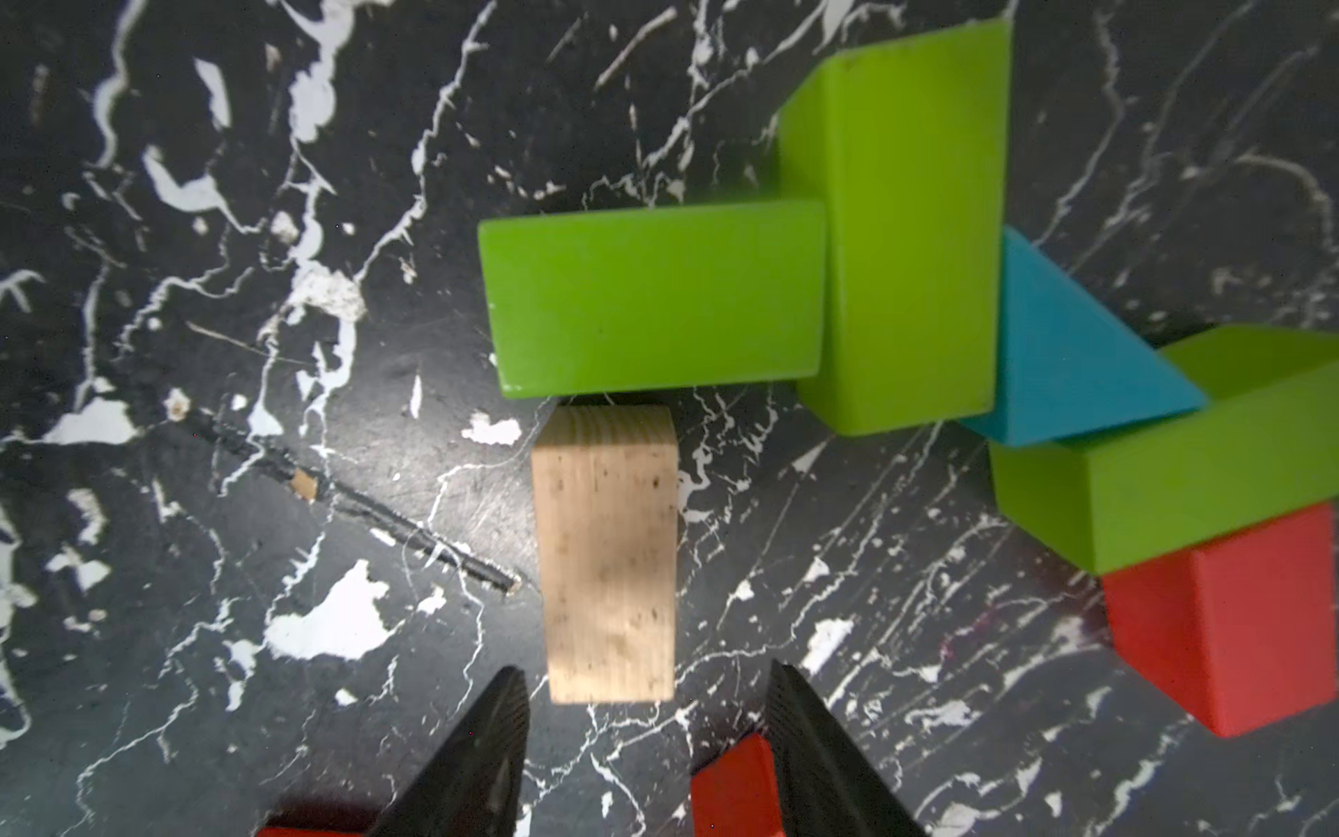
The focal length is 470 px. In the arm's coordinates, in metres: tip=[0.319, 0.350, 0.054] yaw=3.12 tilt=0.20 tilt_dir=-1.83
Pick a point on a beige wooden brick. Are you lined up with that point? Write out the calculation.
Beige wooden brick: pixel (604, 550)
Where the gripper would land: (653, 645)
Offset right in the image ≈ -0.010 m
Offset up in the image ≈ 0.023 m
Image right, in the arm's axes = (cos(yaw), sin(yaw)) = (cos(3.12), sin(3.12)) = (-1.000, 0.022)
Image up, in the arm's axes = (-sin(yaw), cos(yaw)) = (-0.022, -1.000)
Move = offset right * image right + offset up * image up = -0.010 * (-1.000, 0.022) + 0.023 * (-0.022, -1.000) = (0.009, -0.023) m
Goal = tip + move = (0.319, 0.350) + (0.009, -0.023) = (0.328, 0.327) m
Length of the move = sqrt(0.009^2 + (-0.023)^2) = 0.025 m
Lined up (within 0.02 m)? 0.025 >= 0.02, so no
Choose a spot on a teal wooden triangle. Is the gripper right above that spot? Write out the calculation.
Teal wooden triangle: pixel (1065, 354)
Where the gripper would land: (653, 645)
Offset right in the image ≈ 0.078 m
Offset up in the image ≈ 0.063 m
Image right, in the arm's axes = (cos(yaw), sin(yaw)) = (cos(3.12), sin(3.12)) = (-1.000, 0.022)
Image up, in the arm's axes = (-sin(yaw), cos(yaw)) = (-0.022, -1.000)
Move = offset right * image right + offset up * image up = 0.078 * (-1.000, 0.022) + 0.063 * (-0.022, -1.000) = (-0.079, -0.061) m
Goal = tip + move = (0.319, 0.350) + (-0.079, -0.061) = (0.240, 0.289) m
Length of the move = sqrt((-0.079)^2 + (-0.061)^2) = 0.100 m
Lined up (within 0.02 m)? 0.100 >= 0.02, so no
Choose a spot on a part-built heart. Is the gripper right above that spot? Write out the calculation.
Part-built heart: pixel (906, 217)
Where the gripper would land: (653, 645)
Offset right in the image ≈ 0.043 m
Offset up in the image ≈ 0.085 m
Image right, in the arm's axes = (cos(yaw), sin(yaw)) = (cos(3.12), sin(3.12)) = (-1.000, 0.022)
Image up, in the arm's axes = (-sin(yaw), cos(yaw)) = (-0.022, -1.000)
Move = offset right * image right + offset up * image up = 0.043 * (-1.000, 0.022) + 0.085 * (-0.022, -1.000) = (-0.045, -0.084) m
Goal = tip + move = (0.319, 0.350) + (-0.045, -0.084) = (0.274, 0.266) m
Length of the move = sqrt((-0.045)^2 + (-0.084)^2) = 0.095 m
Lined up (within 0.02 m)? 0.095 >= 0.02, so no
